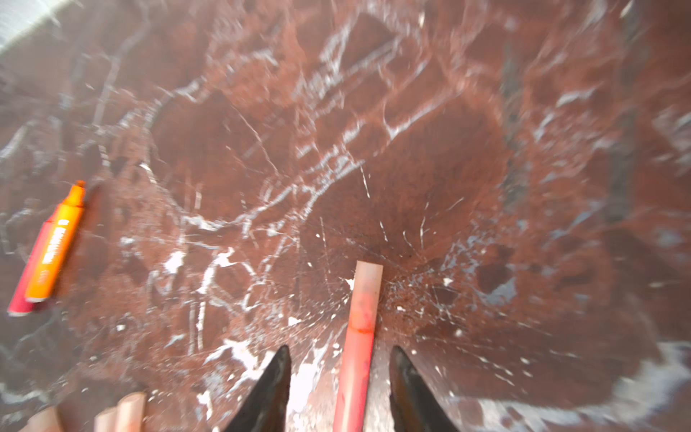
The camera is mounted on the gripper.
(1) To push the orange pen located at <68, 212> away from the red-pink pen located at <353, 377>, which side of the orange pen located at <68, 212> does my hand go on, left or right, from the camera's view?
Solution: Right.
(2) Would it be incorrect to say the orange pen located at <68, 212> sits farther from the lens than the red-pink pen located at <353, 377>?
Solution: No.
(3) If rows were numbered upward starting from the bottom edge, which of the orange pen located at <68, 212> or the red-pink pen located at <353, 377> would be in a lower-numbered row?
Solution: The red-pink pen.
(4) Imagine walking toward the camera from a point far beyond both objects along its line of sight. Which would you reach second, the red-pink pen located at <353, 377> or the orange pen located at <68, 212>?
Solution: The red-pink pen.
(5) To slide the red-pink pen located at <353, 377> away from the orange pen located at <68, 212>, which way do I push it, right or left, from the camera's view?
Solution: Right.
